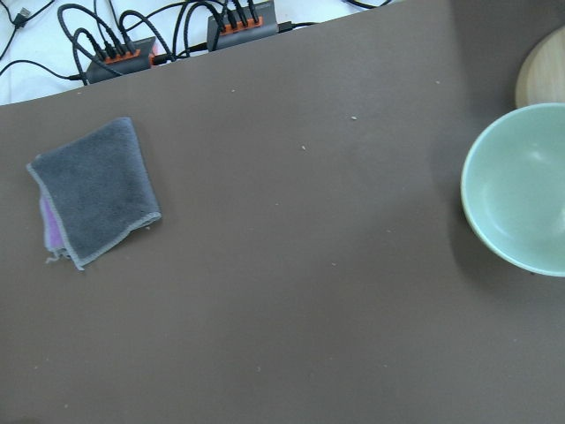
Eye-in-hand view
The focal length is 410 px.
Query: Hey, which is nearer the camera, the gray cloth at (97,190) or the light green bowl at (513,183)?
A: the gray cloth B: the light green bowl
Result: B
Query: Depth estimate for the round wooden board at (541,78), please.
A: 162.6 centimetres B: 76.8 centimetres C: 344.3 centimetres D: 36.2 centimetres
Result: D
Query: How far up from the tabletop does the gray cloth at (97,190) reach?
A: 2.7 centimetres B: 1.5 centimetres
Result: B
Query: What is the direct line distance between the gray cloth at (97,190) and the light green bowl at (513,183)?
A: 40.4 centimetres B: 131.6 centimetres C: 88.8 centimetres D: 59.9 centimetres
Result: A
